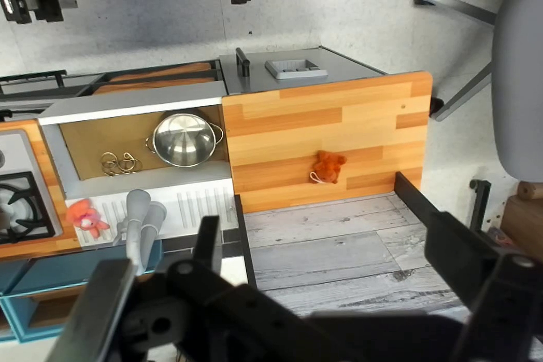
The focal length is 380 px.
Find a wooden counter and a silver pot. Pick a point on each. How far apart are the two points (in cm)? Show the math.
Wooden counter: at (284, 109), depth ≈ 69.3 cm
Silver pot: at (184, 140), depth ≈ 74.6 cm
Gap in the image plane ≈ 19.9 cm
Depth gap = 74.6 - 69.3 = 5.3 cm
Straight-line distance = √(gap in the image plane² + depth gap²) = √(19.9² + 5.3²) = 20.6 cm
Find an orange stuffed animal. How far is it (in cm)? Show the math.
Position in the image: (330, 166)
Opposite edges: (322, 183), (333, 152)
Size in the image = √((333 - 322)² + (183 - 152)²) = 33 px
Actual size ≈ 6.4 cm
Distance from the camera = focal length × actual size / size in the image = 380 × 6.4 / 33 = 73.7 cm
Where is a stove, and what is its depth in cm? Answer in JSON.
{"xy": [10, 147], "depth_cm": 65.7}
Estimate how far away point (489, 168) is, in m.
1.425
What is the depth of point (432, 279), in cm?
56.5
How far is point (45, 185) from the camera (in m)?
0.696
